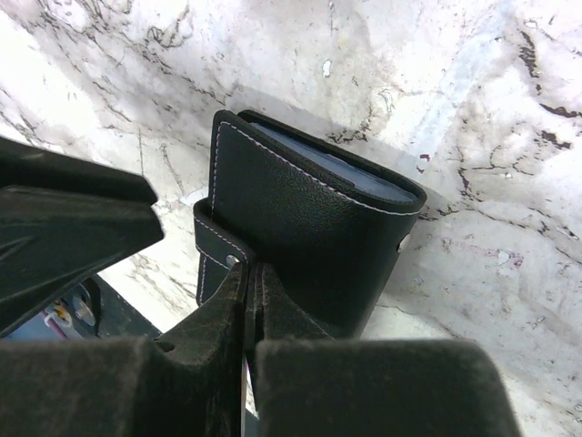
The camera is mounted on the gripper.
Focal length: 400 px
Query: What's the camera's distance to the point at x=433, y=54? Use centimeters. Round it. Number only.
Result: 10
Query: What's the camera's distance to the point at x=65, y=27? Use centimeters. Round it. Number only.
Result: 18
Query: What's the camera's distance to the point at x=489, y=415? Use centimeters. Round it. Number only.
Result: 3
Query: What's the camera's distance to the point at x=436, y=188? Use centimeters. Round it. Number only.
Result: 12
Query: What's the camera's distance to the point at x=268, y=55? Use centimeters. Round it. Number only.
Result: 13
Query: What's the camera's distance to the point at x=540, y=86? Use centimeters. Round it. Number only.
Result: 9
